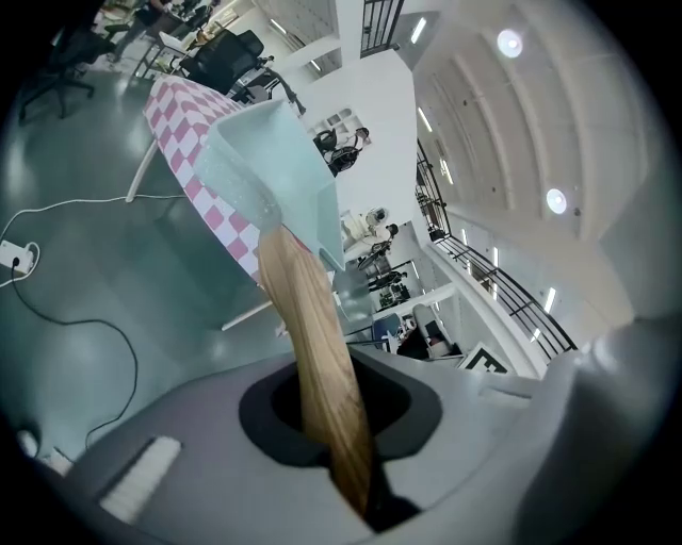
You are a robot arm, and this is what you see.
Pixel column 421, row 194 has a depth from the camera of 206.4 in.
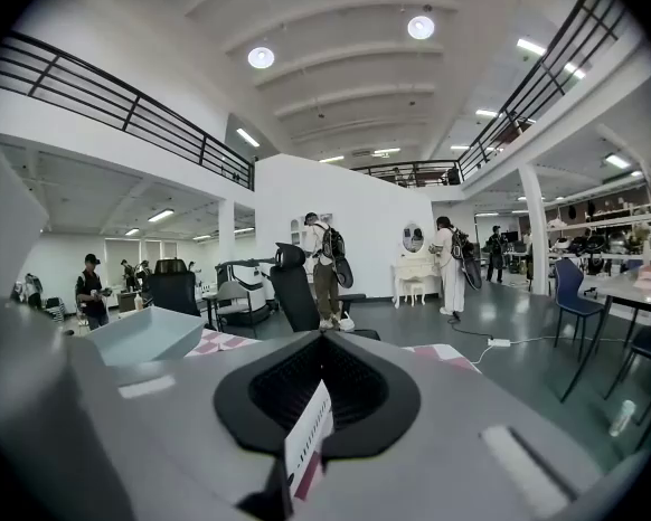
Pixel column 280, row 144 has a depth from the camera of 226.5 in.
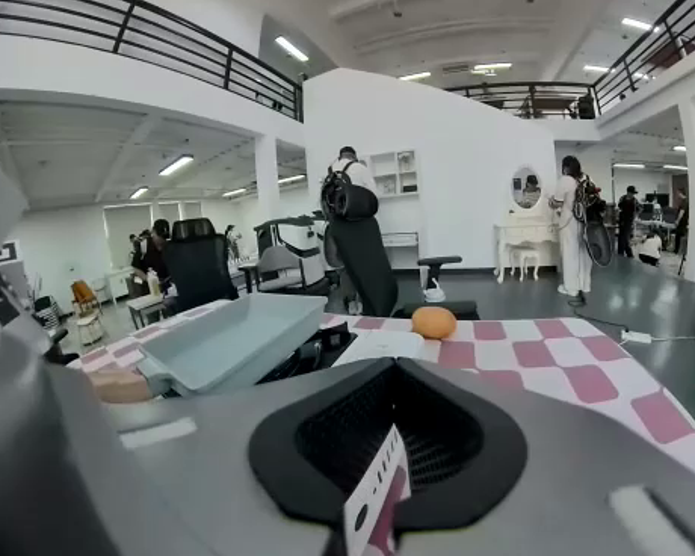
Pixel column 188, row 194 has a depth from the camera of 245.3 in.
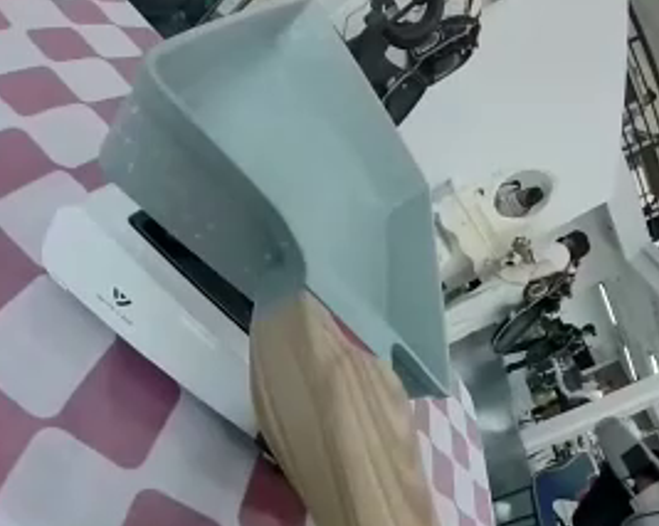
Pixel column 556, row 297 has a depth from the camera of 95.5 in.
